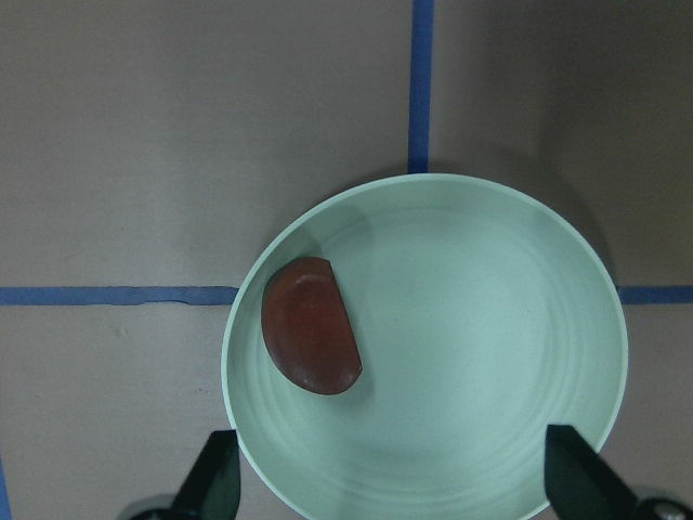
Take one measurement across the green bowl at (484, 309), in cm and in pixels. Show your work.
Physical size ≈ 19.4 cm
Edges: (223, 346), (626, 346)
Apparent size = 626 - 223 = 403 px
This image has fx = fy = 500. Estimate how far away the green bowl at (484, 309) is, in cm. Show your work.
Distance = focal length · physical size / apparent size = 500 · 19.4 / 403 = 24.1 cm
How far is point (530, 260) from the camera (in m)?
0.249
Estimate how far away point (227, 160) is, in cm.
24.5
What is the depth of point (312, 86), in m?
0.238
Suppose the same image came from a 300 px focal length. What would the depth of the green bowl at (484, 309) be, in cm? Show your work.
Distance = focal length · physical size / apparent size = 300 · 19.4 / 403 = 14.4 cm
